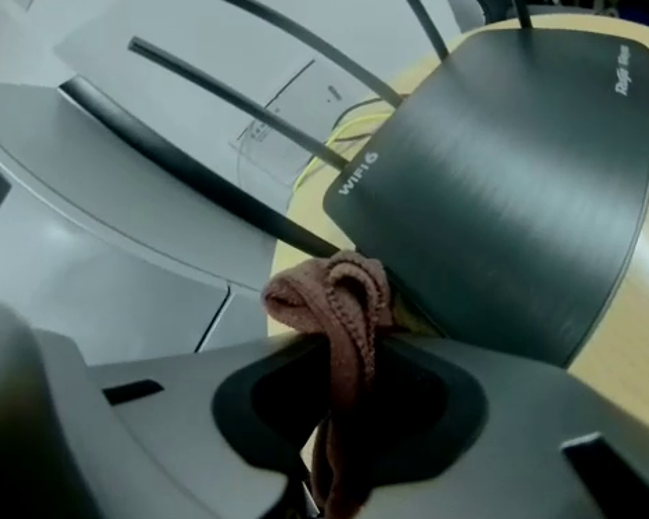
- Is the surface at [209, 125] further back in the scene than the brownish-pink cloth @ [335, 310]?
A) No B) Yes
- B
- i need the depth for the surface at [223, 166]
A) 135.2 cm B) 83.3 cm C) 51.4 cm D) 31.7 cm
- C
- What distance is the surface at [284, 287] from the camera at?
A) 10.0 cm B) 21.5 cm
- A
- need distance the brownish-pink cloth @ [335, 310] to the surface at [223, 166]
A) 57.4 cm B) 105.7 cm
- A
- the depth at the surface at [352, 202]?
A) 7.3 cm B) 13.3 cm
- B
